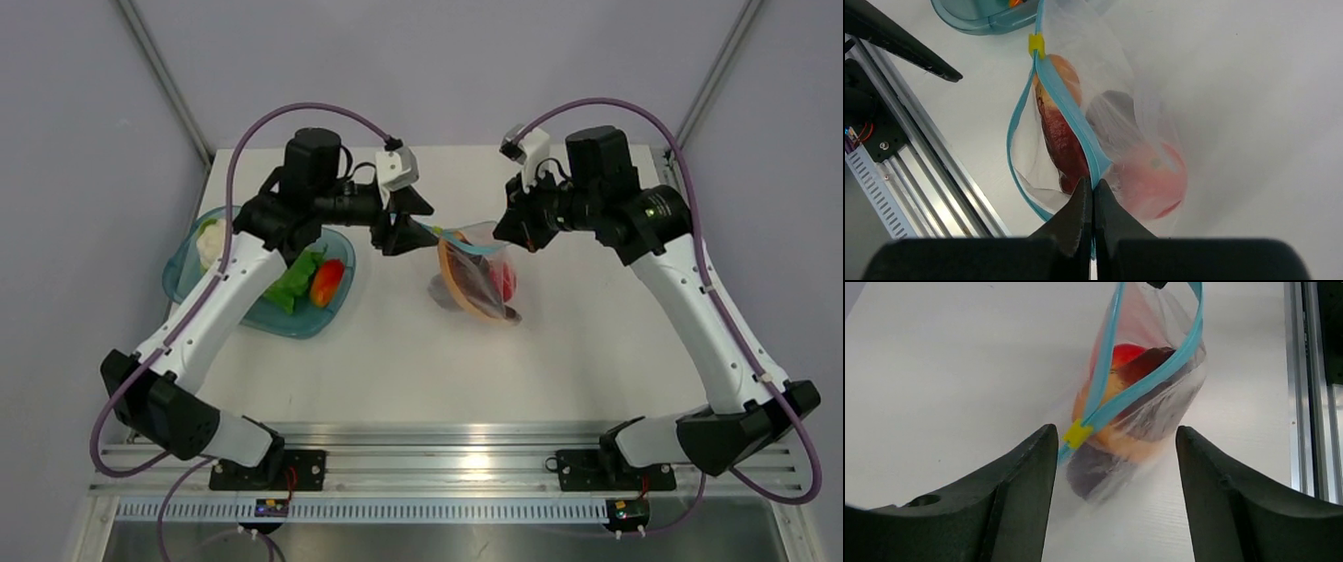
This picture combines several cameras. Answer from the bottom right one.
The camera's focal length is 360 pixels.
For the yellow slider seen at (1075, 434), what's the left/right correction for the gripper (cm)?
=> left by 2.4 centimeters
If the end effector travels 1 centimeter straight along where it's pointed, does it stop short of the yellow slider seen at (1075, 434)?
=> yes
